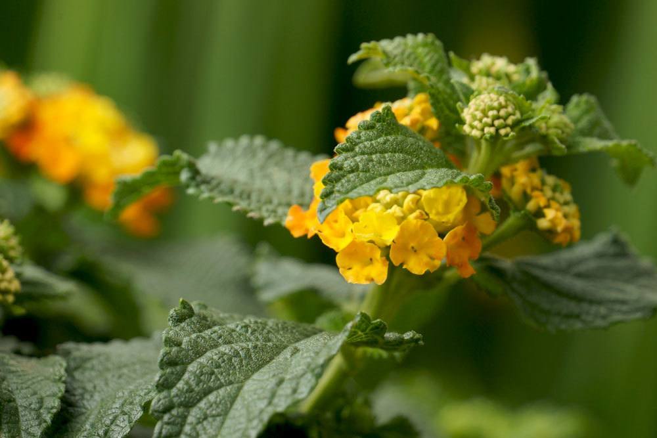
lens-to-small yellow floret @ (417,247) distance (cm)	15.5
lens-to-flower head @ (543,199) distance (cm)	16.7
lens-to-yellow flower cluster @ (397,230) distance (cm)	15.4
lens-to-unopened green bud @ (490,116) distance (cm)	15.9
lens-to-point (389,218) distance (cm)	15.5
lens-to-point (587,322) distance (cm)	17.6
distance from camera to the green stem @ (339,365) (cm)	17.8
